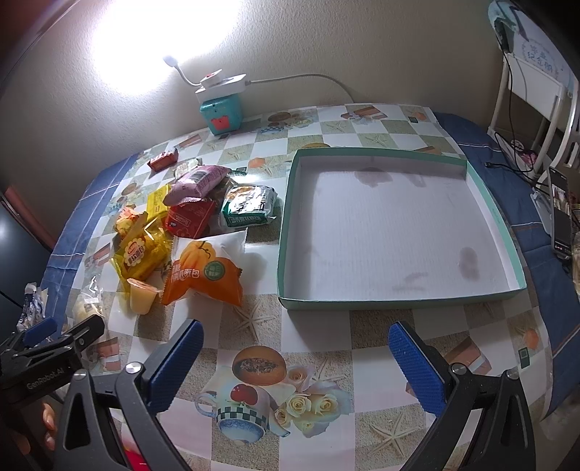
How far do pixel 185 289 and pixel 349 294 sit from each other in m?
0.165

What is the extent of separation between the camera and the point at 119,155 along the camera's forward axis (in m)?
0.504

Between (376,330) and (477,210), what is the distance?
0.240 metres

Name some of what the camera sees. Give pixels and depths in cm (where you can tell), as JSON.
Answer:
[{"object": "white chair", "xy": [537, 94]}, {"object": "teal tin", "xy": [221, 112], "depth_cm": 38.8}, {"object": "yellow jelly cup", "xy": [141, 295], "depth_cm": 21.2}, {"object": "shallow teal box", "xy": [489, 207]}, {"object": "orange pumpkin bread pack", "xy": [203, 275], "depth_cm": 20.1}, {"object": "green-white pack", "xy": [250, 207], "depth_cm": 26.0}]

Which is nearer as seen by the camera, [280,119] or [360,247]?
[360,247]

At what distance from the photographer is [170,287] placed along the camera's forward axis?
20.3cm

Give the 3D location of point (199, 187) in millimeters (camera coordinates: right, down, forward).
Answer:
(-113, -82, 243)

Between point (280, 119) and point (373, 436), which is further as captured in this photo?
point (280, 119)

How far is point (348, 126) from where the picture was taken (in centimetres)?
38.0

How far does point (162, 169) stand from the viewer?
16.04 inches

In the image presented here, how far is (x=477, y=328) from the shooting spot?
0.551 feet

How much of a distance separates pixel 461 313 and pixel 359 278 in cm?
12.3

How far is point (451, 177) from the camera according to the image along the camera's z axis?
0.910ft

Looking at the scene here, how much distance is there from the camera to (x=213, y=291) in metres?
0.204

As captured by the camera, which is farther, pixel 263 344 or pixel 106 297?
pixel 106 297

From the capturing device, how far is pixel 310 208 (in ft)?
0.899

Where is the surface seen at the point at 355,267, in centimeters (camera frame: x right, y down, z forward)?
(6.4, 1.3, 22.6)

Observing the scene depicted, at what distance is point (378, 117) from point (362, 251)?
349mm
